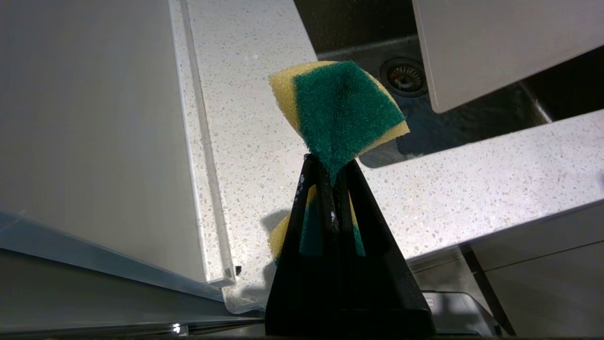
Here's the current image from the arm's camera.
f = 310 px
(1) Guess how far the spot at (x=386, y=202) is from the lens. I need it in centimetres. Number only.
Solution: 31.4
